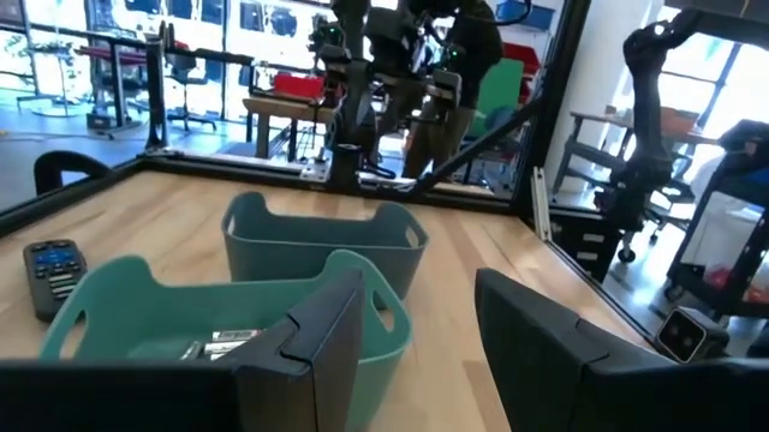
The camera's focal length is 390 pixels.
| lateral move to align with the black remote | 332mm left |
